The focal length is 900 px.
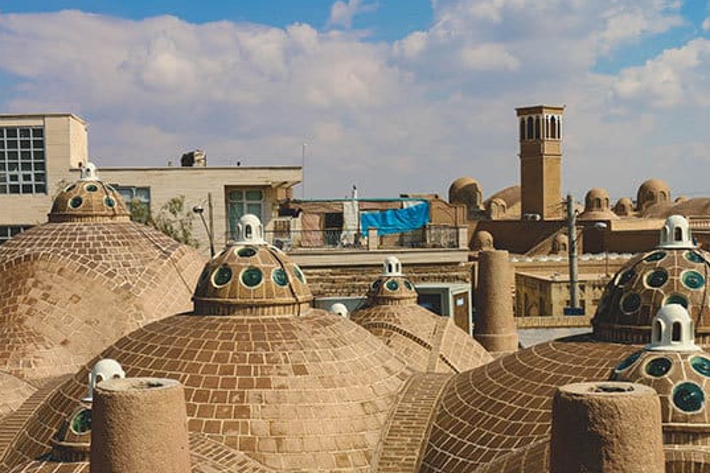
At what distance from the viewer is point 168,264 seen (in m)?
17.9

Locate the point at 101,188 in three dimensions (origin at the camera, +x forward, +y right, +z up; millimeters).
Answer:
(18362, -5092, 964)

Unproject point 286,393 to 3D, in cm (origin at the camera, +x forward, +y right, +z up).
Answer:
(1056, -81, -184)

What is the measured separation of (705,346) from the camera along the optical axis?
10362 millimetres

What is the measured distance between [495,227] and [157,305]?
120 ft

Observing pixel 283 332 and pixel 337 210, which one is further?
pixel 337 210

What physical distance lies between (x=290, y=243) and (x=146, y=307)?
9.58 metres

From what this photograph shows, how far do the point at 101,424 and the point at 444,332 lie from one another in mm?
11383

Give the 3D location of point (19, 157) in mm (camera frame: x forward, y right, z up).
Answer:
(25010, -9130, 2133)

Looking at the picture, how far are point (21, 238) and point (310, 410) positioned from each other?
9.86m

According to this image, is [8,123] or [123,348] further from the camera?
[8,123]

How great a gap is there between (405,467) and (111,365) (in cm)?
364

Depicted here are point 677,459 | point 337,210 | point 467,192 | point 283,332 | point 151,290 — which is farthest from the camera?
point 467,192

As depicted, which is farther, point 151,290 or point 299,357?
point 151,290

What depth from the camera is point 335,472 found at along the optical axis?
403 inches

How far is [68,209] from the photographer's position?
1809 centimetres

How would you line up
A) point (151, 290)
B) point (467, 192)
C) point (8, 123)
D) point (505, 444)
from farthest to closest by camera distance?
point (467, 192)
point (8, 123)
point (151, 290)
point (505, 444)

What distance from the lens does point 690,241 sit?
11230 mm

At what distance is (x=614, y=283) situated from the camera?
11.2m

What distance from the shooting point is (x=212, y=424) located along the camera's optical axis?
10164mm

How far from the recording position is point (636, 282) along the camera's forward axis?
1085cm

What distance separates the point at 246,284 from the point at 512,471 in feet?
16.6

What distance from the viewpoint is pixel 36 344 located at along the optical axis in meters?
15.8
